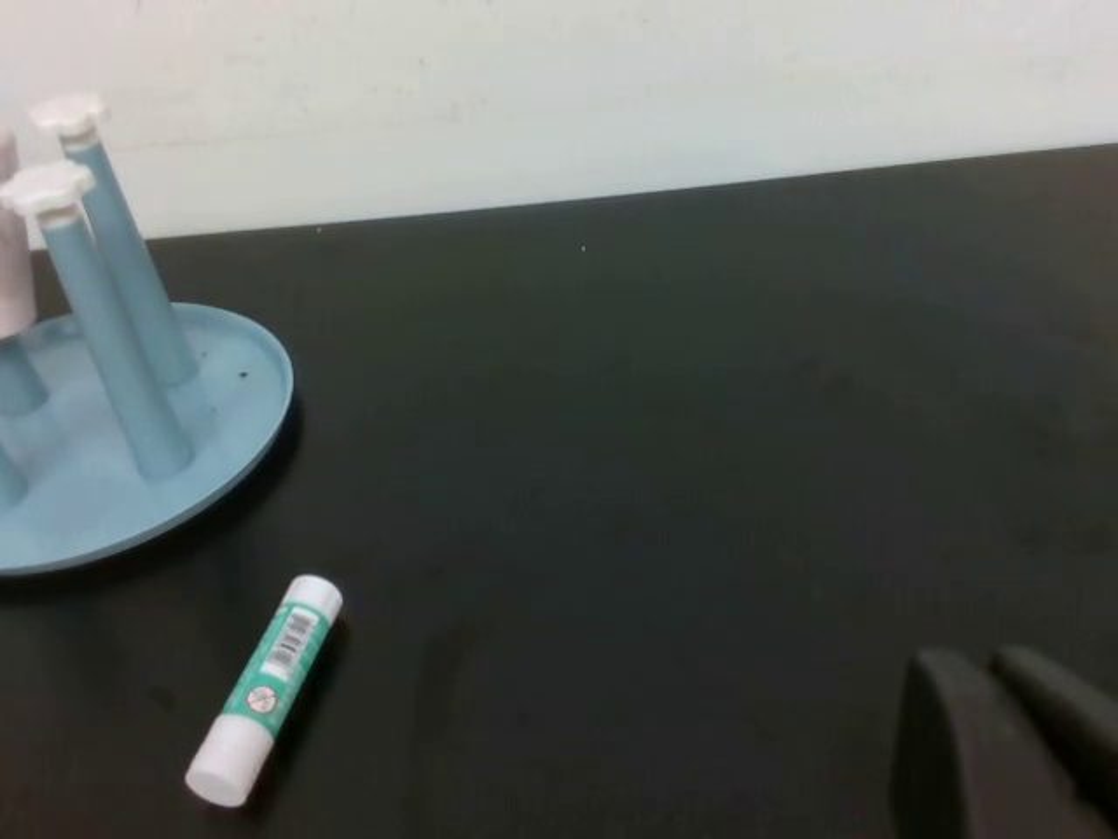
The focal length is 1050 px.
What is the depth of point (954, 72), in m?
0.568
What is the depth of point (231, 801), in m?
0.303
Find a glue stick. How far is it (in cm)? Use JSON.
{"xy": [227, 764], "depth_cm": 30.2}
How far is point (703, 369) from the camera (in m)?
0.456
